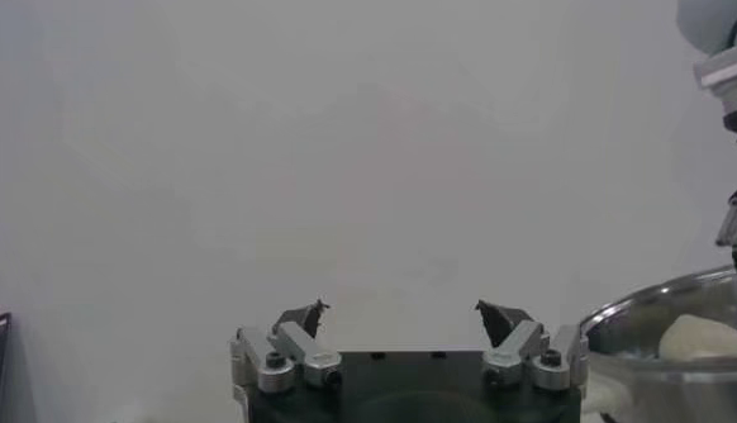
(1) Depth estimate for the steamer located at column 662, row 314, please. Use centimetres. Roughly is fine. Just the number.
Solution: 48
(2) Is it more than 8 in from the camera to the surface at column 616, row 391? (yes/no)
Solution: yes
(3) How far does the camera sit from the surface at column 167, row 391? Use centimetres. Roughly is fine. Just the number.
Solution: 72
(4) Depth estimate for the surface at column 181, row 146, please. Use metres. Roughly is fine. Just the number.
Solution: 0.72
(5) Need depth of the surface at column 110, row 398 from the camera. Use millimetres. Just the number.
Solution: 725
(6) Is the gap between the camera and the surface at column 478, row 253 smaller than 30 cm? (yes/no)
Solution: no
